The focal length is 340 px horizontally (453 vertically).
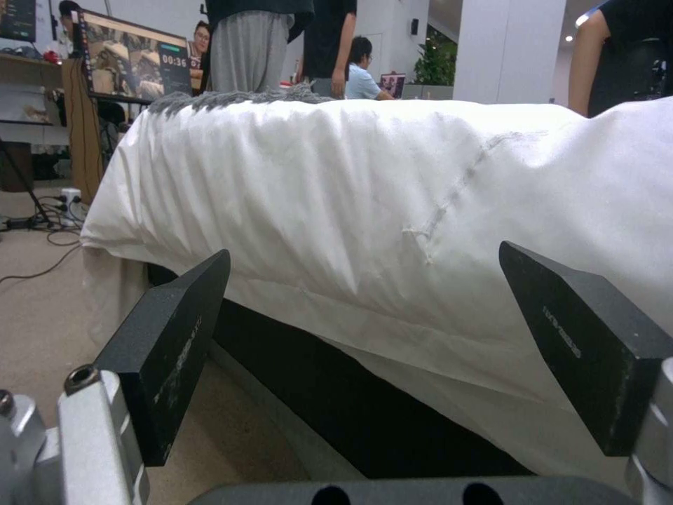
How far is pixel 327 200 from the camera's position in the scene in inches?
12.20

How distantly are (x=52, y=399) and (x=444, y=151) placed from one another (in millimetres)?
1001

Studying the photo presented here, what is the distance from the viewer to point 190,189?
0.530m

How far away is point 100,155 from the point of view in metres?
2.167

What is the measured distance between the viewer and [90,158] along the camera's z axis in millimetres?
2174

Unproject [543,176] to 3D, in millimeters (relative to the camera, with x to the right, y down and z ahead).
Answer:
(123, -33, 201)

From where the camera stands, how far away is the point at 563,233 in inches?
7.46

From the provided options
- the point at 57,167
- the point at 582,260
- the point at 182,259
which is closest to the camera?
the point at 582,260

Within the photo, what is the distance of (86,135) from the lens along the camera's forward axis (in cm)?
216.3

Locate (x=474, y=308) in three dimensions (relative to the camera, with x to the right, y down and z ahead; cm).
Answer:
(8.9, 2.9, 22.1)

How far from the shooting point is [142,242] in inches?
29.23

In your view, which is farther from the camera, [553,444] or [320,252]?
[320,252]

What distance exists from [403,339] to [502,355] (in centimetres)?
7.7

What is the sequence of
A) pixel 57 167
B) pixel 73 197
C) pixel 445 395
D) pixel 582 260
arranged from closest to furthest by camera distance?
pixel 582 260, pixel 445 395, pixel 73 197, pixel 57 167

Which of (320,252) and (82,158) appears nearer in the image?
(320,252)

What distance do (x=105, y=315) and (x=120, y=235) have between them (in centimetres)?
23.6

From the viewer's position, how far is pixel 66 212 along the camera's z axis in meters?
1.909

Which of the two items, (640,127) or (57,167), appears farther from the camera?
(57,167)

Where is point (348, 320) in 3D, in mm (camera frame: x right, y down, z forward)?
(10, 48, 311)

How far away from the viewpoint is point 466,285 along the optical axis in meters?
0.220

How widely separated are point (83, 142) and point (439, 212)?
2.647 metres

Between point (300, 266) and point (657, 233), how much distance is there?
259 mm

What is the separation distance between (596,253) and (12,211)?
8.719 feet
